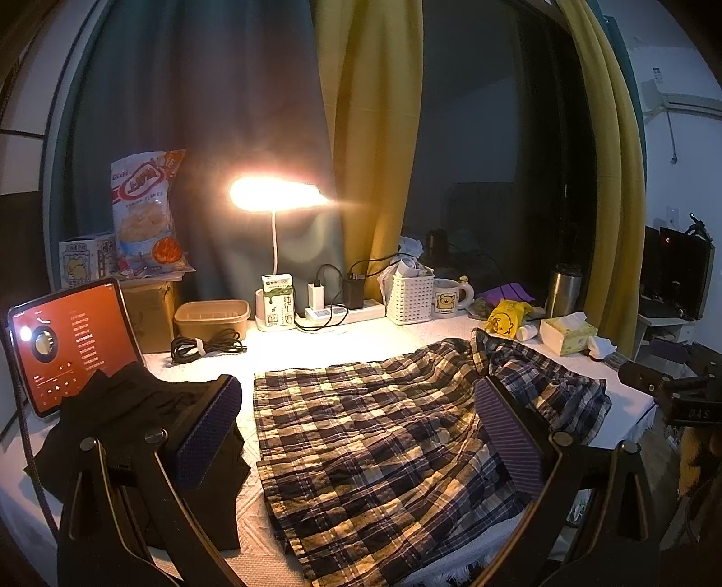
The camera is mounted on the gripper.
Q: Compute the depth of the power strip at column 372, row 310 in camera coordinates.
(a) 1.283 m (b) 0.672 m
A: (b) 0.672 m
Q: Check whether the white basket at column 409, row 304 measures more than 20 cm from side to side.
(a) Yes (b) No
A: (b) No
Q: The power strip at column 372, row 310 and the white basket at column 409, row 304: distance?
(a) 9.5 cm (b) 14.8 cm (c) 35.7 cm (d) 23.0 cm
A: (a) 9.5 cm
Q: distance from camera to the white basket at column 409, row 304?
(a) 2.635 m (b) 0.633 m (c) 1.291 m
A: (b) 0.633 m
